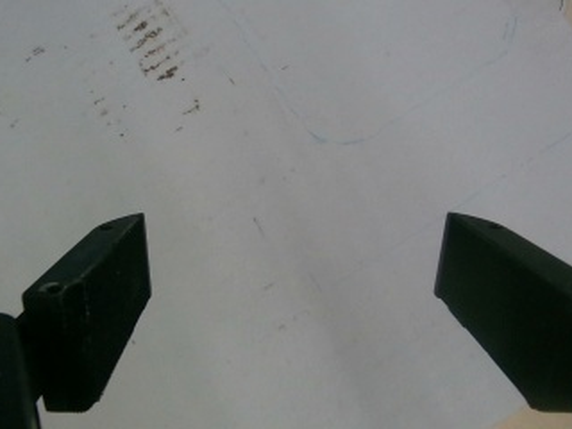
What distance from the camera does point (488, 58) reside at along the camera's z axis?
0.287 metres

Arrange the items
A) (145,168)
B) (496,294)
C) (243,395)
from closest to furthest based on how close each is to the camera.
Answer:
(496,294), (243,395), (145,168)

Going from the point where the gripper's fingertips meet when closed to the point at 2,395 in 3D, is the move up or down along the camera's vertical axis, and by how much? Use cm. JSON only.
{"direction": "down", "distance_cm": 1.7}

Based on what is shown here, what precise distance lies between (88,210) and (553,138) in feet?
1.061

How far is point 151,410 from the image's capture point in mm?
242

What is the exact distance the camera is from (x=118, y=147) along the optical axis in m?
0.268

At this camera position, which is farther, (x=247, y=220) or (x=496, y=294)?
(x=247, y=220)

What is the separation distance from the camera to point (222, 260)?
0.258m

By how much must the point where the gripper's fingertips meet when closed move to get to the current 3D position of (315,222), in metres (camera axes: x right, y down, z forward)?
(0.019, -0.001, 0.151)

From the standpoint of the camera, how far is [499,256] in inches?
3.27

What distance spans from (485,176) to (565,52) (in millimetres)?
110

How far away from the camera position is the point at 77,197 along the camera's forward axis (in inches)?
10.29

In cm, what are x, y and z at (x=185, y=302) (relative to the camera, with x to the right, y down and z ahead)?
(-6.7, 5.9, 25.3)

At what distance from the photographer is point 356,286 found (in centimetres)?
25.8

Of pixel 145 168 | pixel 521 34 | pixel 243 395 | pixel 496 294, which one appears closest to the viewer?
pixel 496 294

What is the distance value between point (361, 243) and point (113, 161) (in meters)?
0.181

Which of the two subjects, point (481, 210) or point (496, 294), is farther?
point (481, 210)

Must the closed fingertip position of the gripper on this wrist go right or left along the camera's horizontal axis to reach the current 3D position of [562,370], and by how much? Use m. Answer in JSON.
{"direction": "right", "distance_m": 0.048}

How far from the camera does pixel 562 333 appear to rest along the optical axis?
0.069m

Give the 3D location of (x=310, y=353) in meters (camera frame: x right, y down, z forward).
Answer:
(0.015, 0.089, 0.250)

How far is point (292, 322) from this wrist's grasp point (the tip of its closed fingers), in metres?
0.154

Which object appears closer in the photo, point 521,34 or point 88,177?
point 88,177

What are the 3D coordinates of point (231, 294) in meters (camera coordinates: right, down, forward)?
(-0.037, 0.052, 0.255)

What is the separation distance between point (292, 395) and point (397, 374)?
68mm

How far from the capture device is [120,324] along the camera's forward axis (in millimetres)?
81

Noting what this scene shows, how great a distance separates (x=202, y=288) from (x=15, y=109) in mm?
193

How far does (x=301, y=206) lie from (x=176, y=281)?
98 millimetres
